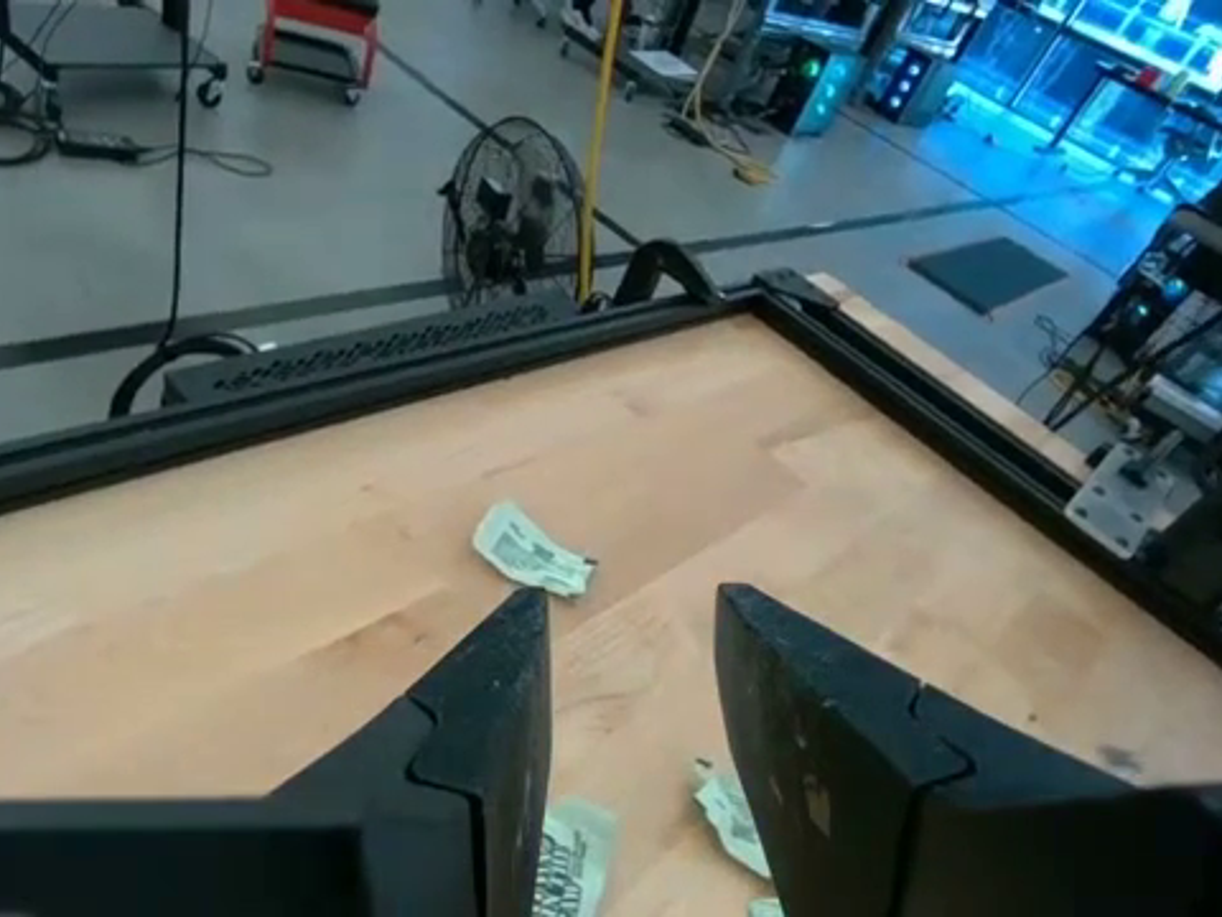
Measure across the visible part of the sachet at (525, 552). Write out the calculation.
Real size ≈ 6.0 cm
Edges: (481, 518), (582, 595)
Size in the image = √((582 - 481)² + (595 - 518)²) = 127 px
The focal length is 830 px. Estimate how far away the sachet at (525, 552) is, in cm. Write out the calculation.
Depth = focal length · real size / size in the image = 830 · 6.0 / 127 = 39.2 cm
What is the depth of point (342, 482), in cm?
39.6
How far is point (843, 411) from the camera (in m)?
0.62
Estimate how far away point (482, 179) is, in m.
1.73
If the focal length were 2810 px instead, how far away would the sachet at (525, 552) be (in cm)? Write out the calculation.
Depth = focal length · real size / size in the image = 2810 · 6.0 / 127 = 132.8 cm
